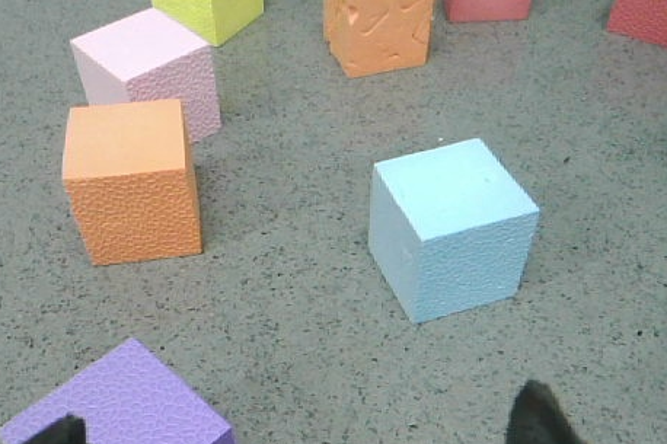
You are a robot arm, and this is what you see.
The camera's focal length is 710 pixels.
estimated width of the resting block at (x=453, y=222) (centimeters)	8.8
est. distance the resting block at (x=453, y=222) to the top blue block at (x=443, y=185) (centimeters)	2.5
